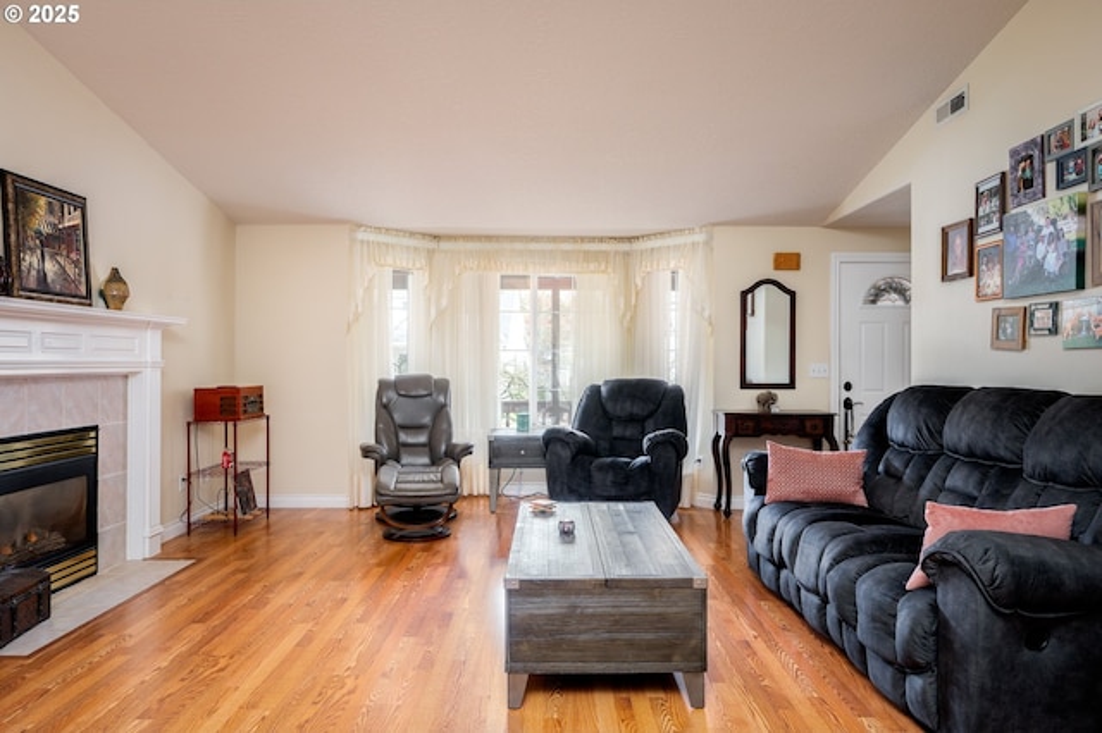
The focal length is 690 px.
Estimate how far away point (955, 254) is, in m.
3.597
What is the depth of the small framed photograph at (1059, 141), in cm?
286.0
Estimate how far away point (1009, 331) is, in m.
3.171
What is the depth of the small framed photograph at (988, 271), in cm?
332.6
